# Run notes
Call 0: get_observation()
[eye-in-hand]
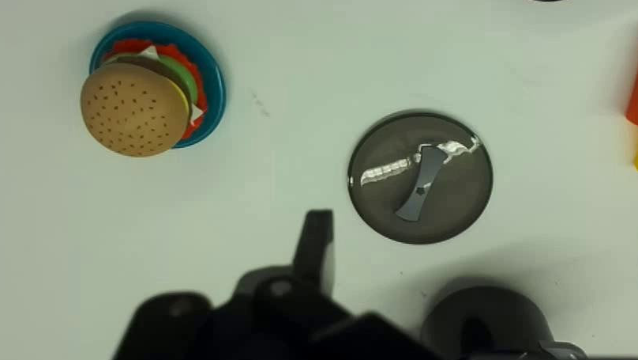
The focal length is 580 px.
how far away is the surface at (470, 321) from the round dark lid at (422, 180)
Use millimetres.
116 millimetres
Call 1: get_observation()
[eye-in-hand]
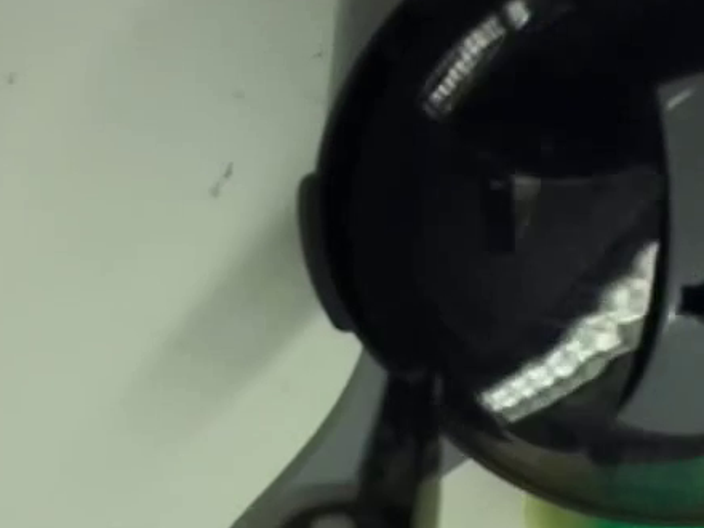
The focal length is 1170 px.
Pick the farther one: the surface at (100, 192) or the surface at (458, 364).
the surface at (100, 192)
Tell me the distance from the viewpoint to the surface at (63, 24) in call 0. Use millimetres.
435 millimetres
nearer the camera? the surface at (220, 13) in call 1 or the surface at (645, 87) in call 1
the surface at (645, 87) in call 1
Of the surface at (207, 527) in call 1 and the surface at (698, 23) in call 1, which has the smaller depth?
the surface at (698, 23) in call 1
